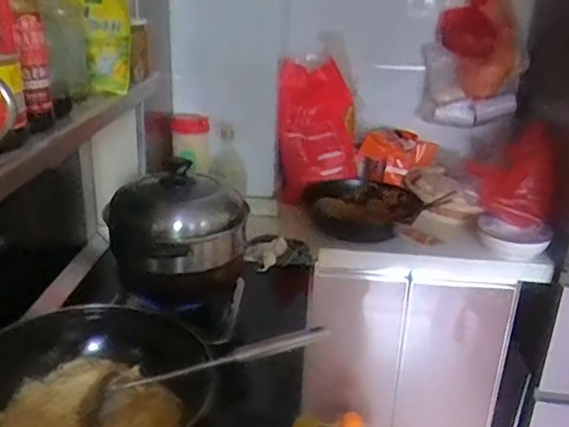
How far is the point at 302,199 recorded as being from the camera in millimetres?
1841

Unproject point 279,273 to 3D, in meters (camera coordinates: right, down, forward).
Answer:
(-0.012, 0.144, 1.421)

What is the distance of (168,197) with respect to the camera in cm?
110.0

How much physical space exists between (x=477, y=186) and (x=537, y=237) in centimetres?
28.8

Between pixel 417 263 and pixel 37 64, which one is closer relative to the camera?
pixel 37 64

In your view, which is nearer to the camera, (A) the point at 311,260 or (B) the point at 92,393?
(B) the point at 92,393

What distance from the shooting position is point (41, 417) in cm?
78.6

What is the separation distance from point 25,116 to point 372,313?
221.2 cm

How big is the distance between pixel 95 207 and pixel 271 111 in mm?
650

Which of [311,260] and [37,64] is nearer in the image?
[37,64]

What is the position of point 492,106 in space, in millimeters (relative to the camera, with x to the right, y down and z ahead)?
(696, -359, 1992)

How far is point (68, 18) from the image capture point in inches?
37.60

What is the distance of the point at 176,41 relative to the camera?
193.8cm

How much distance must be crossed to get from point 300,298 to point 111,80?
26.29 inches

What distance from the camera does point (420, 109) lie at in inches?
86.68

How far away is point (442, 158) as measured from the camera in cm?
191.2

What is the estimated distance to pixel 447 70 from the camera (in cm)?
195.5

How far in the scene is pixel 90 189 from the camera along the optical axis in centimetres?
140.5

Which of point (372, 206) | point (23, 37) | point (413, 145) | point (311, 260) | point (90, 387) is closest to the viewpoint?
point (23, 37)

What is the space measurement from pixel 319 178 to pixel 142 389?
3.367 feet

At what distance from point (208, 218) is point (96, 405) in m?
0.43

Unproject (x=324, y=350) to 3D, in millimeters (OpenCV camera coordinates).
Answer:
(139, 476, 2058)

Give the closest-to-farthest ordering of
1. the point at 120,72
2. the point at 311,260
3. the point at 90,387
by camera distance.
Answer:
1. the point at 90,387
2. the point at 120,72
3. the point at 311,260
